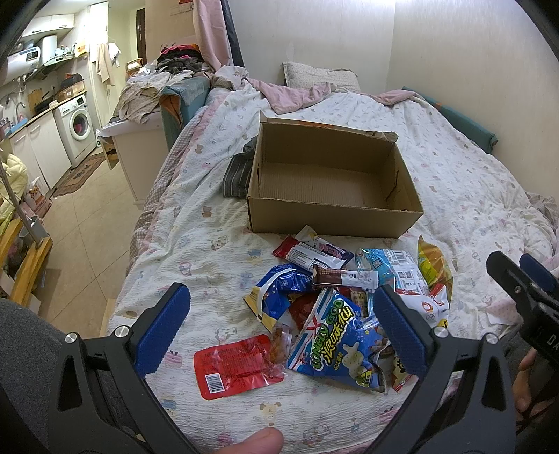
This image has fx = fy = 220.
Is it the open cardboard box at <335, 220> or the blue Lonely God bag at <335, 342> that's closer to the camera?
The blue Lonely God bag.

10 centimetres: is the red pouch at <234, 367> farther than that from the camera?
Yes.

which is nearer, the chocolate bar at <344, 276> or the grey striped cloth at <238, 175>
The chocolate bar.

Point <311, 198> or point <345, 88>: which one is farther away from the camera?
Point <345, 88>.

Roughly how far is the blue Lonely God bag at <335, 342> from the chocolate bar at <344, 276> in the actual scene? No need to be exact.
Around 8 centimetres.

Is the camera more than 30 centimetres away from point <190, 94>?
Yes.

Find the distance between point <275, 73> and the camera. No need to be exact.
Around 142 centimetres.

